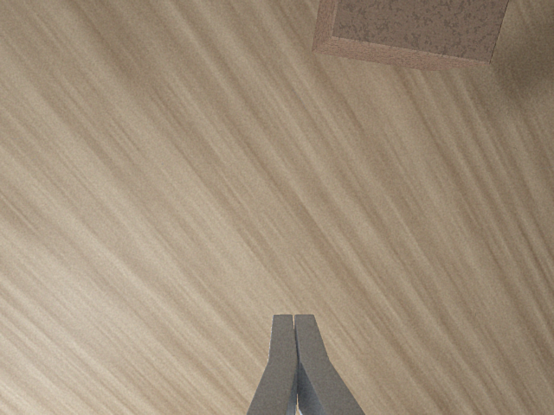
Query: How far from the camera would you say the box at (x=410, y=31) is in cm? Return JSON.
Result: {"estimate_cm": 14.3}
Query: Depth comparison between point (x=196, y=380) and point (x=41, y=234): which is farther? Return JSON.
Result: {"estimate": "point (x=196, y=380)"}
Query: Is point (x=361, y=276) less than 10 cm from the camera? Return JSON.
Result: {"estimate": false}
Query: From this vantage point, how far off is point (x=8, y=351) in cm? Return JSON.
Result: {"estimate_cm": 24.9}
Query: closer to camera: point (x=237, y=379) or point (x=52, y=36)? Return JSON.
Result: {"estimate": "point (x=52, y=36)"}
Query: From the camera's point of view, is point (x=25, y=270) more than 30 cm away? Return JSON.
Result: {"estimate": false}
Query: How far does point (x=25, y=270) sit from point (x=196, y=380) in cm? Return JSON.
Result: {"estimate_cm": 13.5}
